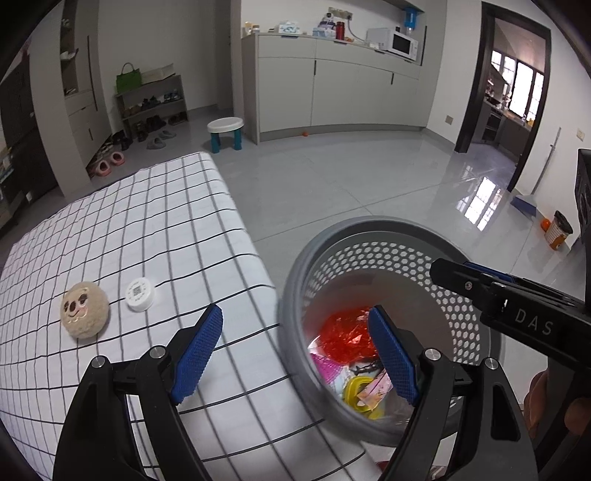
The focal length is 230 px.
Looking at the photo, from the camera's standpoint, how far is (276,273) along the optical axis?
2.583 feet

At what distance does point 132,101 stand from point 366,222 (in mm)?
2966

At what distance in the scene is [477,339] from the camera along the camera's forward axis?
20.0cm

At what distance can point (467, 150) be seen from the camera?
6.304ft

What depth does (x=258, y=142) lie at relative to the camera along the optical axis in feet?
4.926

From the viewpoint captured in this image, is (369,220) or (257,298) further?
(369,220)

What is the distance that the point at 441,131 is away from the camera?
1.976 metres

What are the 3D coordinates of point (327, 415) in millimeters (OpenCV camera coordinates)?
(23, 125, 134)

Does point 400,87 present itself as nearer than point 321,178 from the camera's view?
No

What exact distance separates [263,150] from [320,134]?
1.803 feet

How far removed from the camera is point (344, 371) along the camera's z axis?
1.139ft

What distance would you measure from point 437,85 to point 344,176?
1996mm

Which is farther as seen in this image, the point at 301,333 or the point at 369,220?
the point at 369,220

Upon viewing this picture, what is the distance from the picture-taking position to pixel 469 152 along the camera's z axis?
2016mm

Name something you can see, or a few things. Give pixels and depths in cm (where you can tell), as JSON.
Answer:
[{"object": "red crinkled wrapper", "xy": [344, 333], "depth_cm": 34.8}, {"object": "checked table", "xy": [148, 207], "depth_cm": 31.4}, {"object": "shoe rack", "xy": [153, 107], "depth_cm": 177.2}, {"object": "white round puck", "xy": [139, 294], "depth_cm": 19.7}, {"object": "small bin", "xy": [560, 229]}, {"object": "dark doorway", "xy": [510, 96]}]

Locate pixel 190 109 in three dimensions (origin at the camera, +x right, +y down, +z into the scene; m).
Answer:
(-1.322, -1.733, 2.229)

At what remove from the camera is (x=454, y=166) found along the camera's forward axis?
159.1cm

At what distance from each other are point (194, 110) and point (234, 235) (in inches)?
112.20
